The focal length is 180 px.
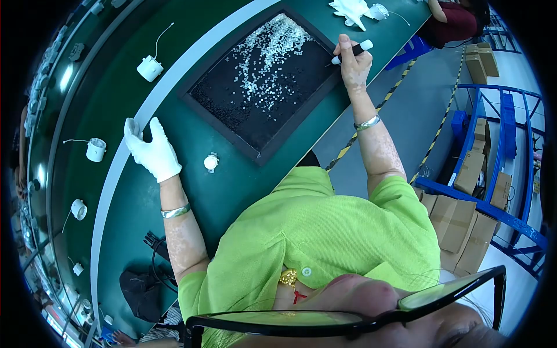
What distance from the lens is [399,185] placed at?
0.268m

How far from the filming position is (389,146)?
1.018ft

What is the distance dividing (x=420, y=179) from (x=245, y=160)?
1942 millimetres

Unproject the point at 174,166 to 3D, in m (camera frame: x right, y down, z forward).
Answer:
(-0.186, -0.031, 0.265)

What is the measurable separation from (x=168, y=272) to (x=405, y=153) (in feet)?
5.932

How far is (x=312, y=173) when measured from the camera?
0.481 m

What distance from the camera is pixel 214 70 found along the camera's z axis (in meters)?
0.265

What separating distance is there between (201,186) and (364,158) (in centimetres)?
34.3

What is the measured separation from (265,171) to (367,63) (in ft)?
0.955

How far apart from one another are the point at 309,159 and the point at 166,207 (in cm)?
40.1

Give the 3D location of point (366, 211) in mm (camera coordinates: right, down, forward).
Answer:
(115, 37, 222)

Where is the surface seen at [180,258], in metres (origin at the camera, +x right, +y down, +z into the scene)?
(-0.195, 0.141, 0.281)

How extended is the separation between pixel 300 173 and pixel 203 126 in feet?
0.895

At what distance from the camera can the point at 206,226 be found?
1.165 ft

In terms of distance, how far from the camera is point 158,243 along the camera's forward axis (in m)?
0.331

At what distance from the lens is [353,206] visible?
23.5 cm

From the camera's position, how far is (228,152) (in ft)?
1.059

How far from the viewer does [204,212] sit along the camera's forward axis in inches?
13.70
